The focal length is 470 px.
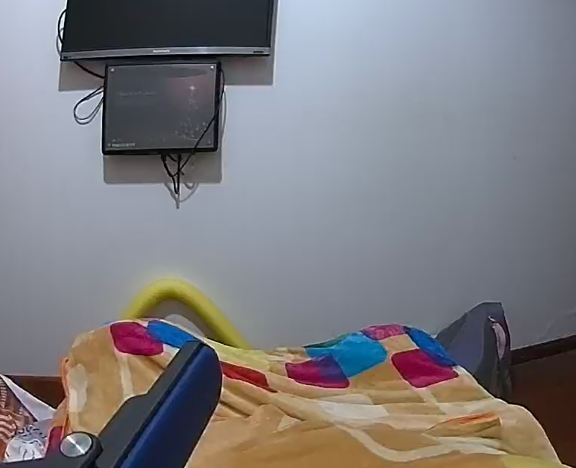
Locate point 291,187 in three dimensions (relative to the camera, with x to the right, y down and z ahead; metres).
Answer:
(0.010, -0.157, 1.609)

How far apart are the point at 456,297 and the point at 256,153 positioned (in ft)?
3.162

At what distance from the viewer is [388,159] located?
1.644 m

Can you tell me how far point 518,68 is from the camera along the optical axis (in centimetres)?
165.9

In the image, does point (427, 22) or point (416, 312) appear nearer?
point (427, 22)

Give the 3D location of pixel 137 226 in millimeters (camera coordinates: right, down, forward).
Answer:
(-522, -20, 1555)

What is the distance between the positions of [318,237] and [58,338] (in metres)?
1.049

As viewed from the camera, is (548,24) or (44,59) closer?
(44,59)

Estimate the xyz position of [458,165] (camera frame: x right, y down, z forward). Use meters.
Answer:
(0.644, -0.265, 1.689)

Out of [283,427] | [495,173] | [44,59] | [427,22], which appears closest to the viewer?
[283,427]

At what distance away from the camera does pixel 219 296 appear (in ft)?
5.354

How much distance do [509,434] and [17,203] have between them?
1.615 metres

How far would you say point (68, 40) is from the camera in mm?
1343

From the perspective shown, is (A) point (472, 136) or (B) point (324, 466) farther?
(A) point (472, 136)

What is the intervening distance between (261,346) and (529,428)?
113.8 cm

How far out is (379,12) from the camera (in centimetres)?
154.8

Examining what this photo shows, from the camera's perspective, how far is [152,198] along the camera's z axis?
154.9 centimetres

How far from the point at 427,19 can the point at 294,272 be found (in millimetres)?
1058

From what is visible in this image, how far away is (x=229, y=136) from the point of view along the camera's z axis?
1553mm

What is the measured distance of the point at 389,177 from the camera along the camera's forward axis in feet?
5.428

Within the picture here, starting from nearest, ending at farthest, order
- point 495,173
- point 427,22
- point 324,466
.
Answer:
point 324,466
point 427,22
point 495,173

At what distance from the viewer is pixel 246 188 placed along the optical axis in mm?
1590

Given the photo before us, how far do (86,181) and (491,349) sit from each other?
152.2 cm
